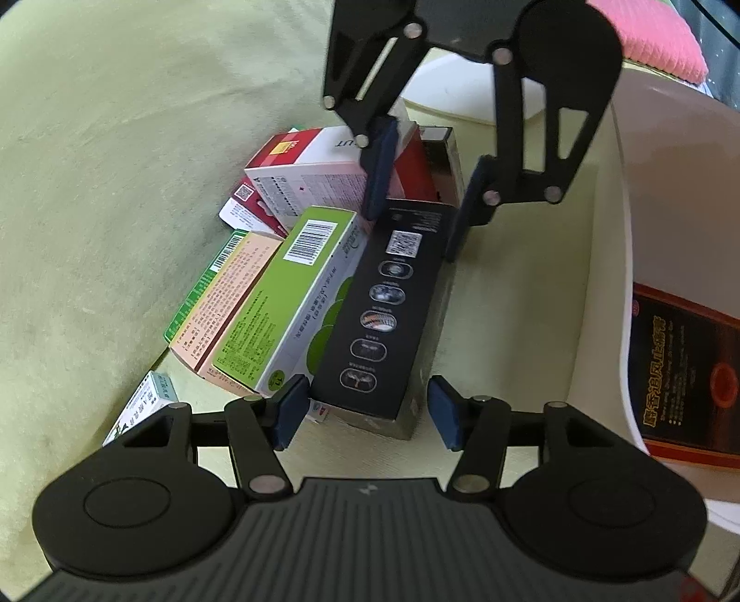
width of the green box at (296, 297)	47 millimetres.
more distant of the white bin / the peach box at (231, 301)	The peach box.
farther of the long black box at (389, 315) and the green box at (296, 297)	The green box.
